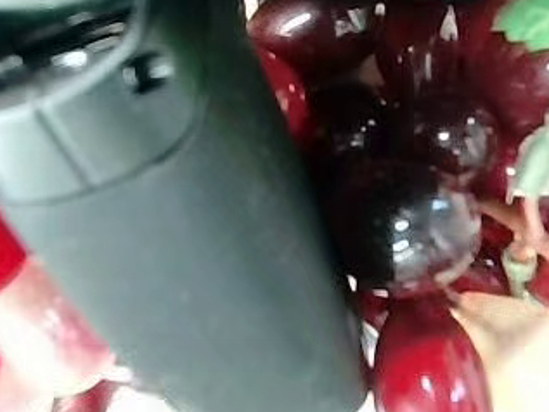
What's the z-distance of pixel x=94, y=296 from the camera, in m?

about 0.067 metres

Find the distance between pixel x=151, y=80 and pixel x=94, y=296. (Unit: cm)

about 3.0 centimetres

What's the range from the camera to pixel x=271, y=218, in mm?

about 68 millimetres

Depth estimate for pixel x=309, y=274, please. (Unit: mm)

about 77 millimetres

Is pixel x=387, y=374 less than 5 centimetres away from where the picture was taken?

no

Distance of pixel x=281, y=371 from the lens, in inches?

about 3.3 inches

